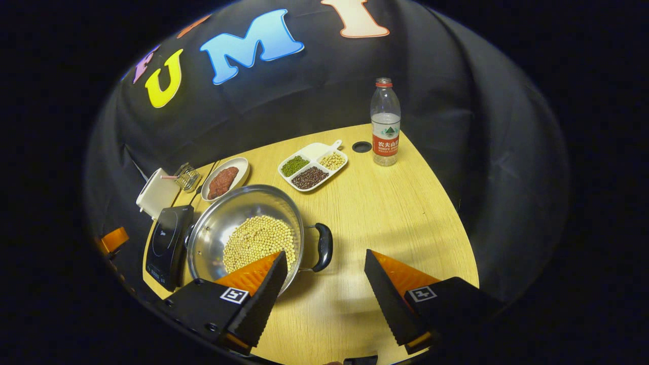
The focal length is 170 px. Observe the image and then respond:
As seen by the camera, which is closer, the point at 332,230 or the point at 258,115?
the point at 332,230

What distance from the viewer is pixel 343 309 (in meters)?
0.174

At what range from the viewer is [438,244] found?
0.675ft

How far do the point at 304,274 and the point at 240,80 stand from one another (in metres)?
0.677

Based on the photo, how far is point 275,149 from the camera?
563 mm

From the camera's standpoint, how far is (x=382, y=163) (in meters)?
0.358

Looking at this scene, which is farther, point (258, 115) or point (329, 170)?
point (258, 115)

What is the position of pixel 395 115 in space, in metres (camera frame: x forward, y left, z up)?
(0.264, -0.133, 0.154)

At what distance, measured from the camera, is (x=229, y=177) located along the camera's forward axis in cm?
47.8

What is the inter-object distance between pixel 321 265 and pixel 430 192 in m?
0.255

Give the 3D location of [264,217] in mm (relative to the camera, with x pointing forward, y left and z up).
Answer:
(315, 126, -72)

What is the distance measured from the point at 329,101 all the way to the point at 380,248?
521 mm

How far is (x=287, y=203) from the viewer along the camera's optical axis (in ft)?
0.872

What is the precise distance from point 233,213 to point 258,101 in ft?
1.478

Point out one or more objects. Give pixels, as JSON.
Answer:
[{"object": "water bottle", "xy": [385, 124]}]

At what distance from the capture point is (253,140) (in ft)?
1.966

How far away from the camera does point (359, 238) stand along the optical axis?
0.847ft

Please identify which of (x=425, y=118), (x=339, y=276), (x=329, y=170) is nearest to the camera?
(x=339, y=276)
